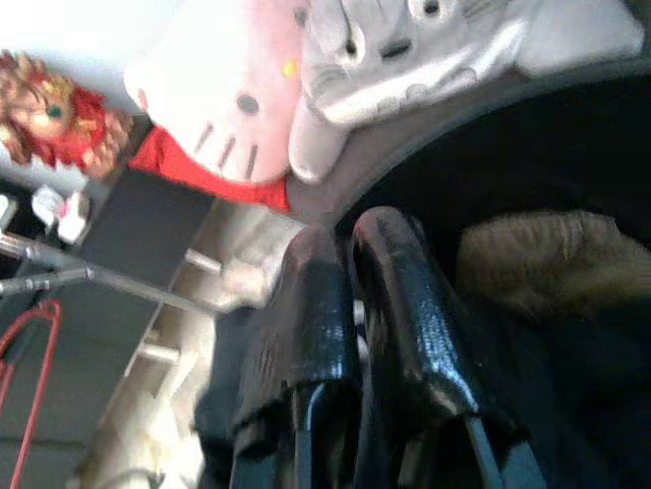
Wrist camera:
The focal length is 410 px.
Judging by depth only, is the metal rack at pixel (x=71, y=273) nearer to the viewer than the point at (x=98, y=148)?

Yes.

Judging by depth only, is the point at (x=520, y=243) nearer to the viewer than the point at (x=235, y=176)?

Yes.

Judging by depth only, is the point at (x=68, y=132) nearer to the viewer than the point at (x=308, y=173)?

No.

Judging by depth only, is the point at (x=250, y=364) nearer to the viewer than the point at (x=240, y=312)?

Yes.

Work out how far the metal rack at pixel (x=71, y=273) is from the point at (x=250, y=364).

Around 27.7 in.

